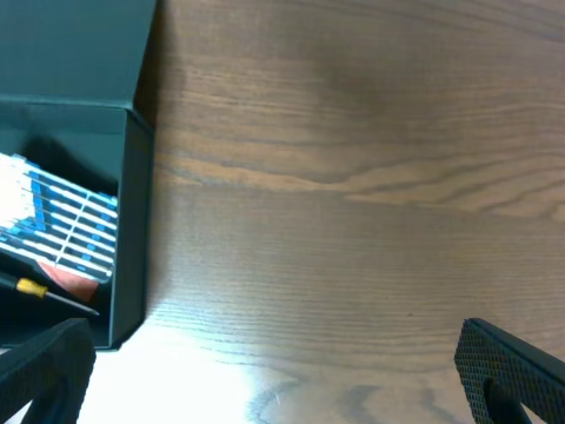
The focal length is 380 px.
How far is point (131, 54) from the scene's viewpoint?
308mm

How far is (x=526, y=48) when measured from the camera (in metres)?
0.41

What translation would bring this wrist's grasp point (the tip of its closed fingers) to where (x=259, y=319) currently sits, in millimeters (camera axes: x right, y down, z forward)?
(-19, 69, 272)

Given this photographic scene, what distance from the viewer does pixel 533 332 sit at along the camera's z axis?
397 millimetres

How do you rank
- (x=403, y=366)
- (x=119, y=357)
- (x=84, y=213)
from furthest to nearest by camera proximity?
(x=403, y=366)
(x=119, y=357)
(x=84, y=213)

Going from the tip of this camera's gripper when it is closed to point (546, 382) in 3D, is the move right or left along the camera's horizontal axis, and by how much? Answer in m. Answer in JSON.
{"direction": "right", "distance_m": 0.049}

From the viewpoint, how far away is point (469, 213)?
394 millimetres

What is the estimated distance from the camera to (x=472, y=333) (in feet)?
0.30

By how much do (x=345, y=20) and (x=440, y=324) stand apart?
322 mm

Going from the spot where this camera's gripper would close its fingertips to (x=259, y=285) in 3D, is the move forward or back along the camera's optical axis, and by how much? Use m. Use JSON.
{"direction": "forward", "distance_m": 0.273}

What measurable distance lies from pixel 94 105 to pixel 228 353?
0.808ft

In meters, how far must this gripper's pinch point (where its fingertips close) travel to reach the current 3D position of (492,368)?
0.05

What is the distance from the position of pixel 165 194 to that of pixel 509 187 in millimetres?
349

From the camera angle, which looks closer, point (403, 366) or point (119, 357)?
point (119, 357)

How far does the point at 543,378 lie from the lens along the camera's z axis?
0.225ft

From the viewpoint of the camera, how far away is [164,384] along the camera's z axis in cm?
35.4

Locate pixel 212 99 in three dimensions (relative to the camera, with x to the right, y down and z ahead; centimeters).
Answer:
(-6.9, -11.0, 37.1)

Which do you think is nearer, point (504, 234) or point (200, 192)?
point (200, 192)

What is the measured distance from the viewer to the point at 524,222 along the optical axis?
1.315ft

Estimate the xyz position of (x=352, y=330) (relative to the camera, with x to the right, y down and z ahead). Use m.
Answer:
(0.068, 0.116, 0.376)

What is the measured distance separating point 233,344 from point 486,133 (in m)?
0.33

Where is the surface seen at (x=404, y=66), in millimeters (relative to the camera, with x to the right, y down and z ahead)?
(125, -149, 394)

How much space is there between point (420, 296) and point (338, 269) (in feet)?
0.29

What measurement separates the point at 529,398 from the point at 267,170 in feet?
1.04

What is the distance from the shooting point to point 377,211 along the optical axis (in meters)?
0.38

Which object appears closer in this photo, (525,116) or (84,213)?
(84,213)

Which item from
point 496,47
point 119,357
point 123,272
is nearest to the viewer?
point 123,272
